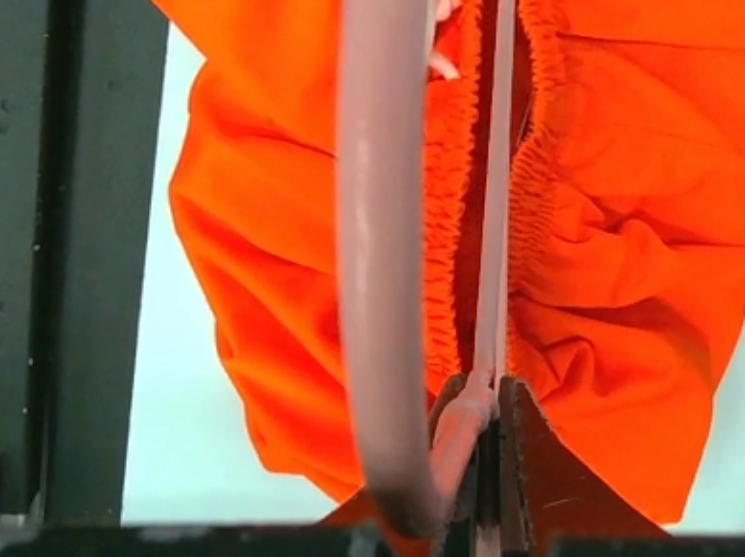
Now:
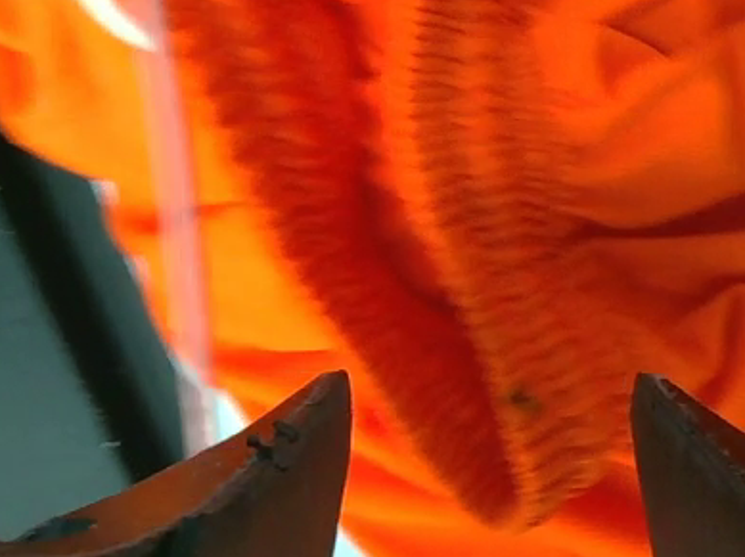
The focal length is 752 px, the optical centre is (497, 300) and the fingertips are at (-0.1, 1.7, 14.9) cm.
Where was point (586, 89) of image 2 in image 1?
[568, 230]
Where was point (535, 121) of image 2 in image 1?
[539, 235]
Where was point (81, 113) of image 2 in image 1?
[244, 29]
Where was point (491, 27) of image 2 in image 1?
[547, 178]
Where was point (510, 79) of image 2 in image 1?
[540, 210]
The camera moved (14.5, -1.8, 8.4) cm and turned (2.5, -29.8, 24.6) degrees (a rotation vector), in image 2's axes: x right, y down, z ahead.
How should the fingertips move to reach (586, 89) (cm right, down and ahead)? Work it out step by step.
Match in image 1: (568, 230)
Lens distortion: small
Without the rotation = (568, 230) rotated by (-2.5, 29.8, -24.6) degrees = (971, 129)
Parallax in x = 971 - 586 = 385 px
Pixels from centre = 971 - 497 = 474 px
Depth = (focal length * move right - pixels from centre * move ahead) / parallax = (752 * 14.5 - 474 * 8.4) / 385 = (10904 - 3981.6) / 385 = 6922.4 / 385 = 18.0 cm
Right of the camera = (x - centre x) * depth / focal length = (586 - 497) * 18.0 / 752 = 2.1 cm
Down from the camera = (y - centre y) * depth / focal length = (89 - 300) * 18.0 / 752 = -5.1 cm
From the fingertips = (right, down, depth) - fingertips = (2.1, -5.1, 18.0) - (-0.1, 1.7, 14.9) = (2.2, -6.8, 3.1) cm
Between the fingers? no
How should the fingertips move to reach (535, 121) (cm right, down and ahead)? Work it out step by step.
Match in image 1: (539, 235)
Lens distortion: small
Without the rotation = (539, 235) rotated by (-2.5, 29.8, -24.6) degrees = (937, 152)
Parallax in x = 937 - 535 = 402 px
Pixels from centre = 937 - 497 = 440 px
Depth = (focal length * move right - pixels from centre * move ahead) / parallax = (752 * 14.5 - 440 * 8.4) / 402 = (10904 - 3696) / 402 = 7208 / 402 = 17.9 cm
Right of the camera = (x - centre x) * depth / focal length = (535 - 497) * 17.9 / 752 = 0.9 cm
Down from the camera = (y - centre y) * depth / focal length = (121 - 300) * 17.9 / 752 = -4.3 cm
From the fingertips = (right, down, depth) - fingertips = (0.9, -4.3, 17.9) - (-0.1, 1.7, 14.9) = (1.0, -6.0, 3.0) cm
Between the fingers? no
